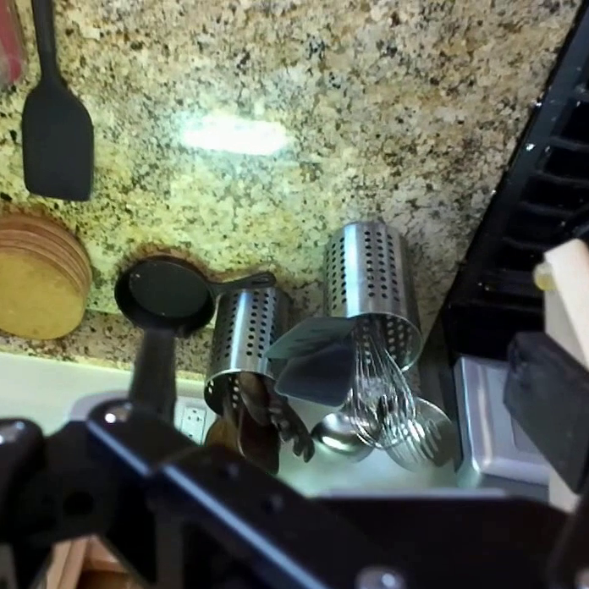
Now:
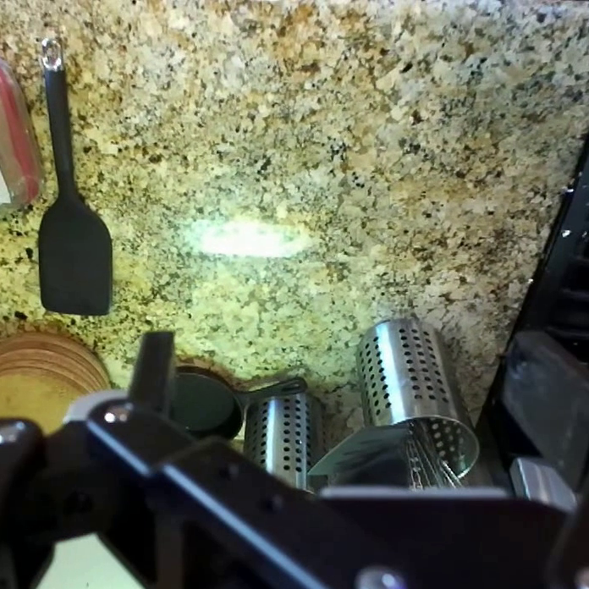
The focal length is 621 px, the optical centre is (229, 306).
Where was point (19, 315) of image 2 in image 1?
[4, 196]
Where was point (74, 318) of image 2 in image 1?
[57, 203]
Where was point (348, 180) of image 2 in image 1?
[324, 80]
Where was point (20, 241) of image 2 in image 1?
[4, 123]
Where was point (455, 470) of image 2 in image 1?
[400, 364]
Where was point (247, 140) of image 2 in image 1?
[227, 33]
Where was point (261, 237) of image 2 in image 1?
[238, 132]
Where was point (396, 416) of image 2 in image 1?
[350, 311]
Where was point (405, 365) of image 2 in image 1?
[365, 265]
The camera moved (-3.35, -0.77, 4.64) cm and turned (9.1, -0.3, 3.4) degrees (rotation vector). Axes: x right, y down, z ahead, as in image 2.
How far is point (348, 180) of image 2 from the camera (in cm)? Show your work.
Match in image 1: (324, 80)
Lens distortion: small
With the camera's turn undone = (324, 80) rotated by (-9.1, 0.3, -3.4) degrees = (313, 181)
Disparity in x = 313 - 348 = -35 px
Pixels from centre = 313 - 229 = 84 px
Depth = (focal length * move right - pixels from centre * move ahead) / disparity = (621 * (-3.35) - 84 * 4.64) / (-35) = (-2080.35 - 389.76) / (-35) = -2470.11 / (-35) = 70.6 cm
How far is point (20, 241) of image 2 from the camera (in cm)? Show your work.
Match in image 1: (4, 123)
Lens distortion: small
With the camera's turn undone = (4, 123) rotated by (-9.1, 0.3, -3.4) degrees = (7, 239)
Disparity in x = 7 - 20 = -13 px
Pixels from centre = 7 - 229 = -222 px
Depth = (focal length * move right - pixels from centre * move ahead) / disparity = (621 * (-3.35) - (-222) * 4.64) / (-13) = (-2080.35 - (-1030.08)) / (-13) = -1050.27 / (-13) = 80.8 cm
